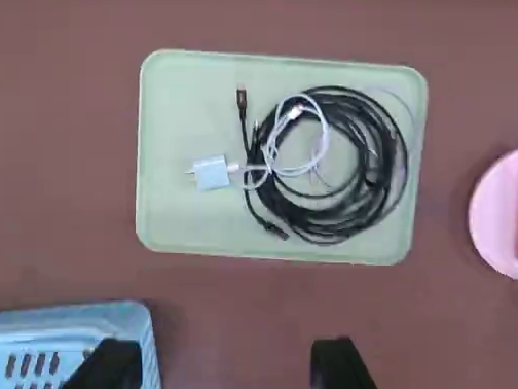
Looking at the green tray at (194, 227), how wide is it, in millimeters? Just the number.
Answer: 270
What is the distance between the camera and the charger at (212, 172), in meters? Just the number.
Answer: 0.540
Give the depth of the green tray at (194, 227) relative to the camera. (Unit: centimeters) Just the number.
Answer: 55.2
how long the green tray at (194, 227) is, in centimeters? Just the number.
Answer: 38.3
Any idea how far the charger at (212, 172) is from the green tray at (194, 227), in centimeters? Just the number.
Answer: 8.1
